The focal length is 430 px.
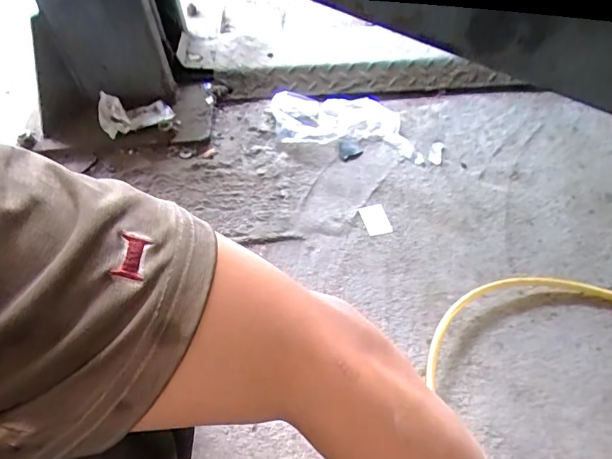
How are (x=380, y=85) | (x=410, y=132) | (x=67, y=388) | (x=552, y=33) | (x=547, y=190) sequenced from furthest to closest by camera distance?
(x=380, y=85)
(x=410, y=132)
(x=547, y=190)
(x=552, y=33)
(x=67, y=388)

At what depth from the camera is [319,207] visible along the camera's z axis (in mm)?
756

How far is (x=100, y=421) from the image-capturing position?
15.2 centimetres

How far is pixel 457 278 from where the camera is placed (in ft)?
2.215

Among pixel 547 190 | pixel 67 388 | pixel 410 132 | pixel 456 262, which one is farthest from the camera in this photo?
pixel 410 132

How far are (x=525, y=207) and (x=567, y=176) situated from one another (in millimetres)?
151

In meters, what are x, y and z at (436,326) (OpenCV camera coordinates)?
(0.187, 0.138, 0.611)

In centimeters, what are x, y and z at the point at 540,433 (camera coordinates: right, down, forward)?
(29.4, 25.6, 53.6)

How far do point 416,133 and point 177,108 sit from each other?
0.522 metres

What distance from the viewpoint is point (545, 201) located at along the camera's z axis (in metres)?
0.788

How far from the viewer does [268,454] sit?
0.526 meters

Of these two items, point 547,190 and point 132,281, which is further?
point 547,190

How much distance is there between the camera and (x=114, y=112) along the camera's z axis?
0.866 m

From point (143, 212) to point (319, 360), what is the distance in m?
0.101

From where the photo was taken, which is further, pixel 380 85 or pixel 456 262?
pixel 380 85

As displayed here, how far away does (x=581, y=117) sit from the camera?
0.983 meters

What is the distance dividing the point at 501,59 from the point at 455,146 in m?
0.433

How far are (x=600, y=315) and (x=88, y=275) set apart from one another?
72.4 cm

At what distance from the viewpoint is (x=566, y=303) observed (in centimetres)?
65.5

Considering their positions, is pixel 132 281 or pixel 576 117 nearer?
pixel 132 281

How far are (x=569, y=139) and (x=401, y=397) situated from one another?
0.931m

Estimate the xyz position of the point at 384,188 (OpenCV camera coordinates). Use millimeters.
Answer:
(146, -76, 795)

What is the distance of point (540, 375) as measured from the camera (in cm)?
58.0
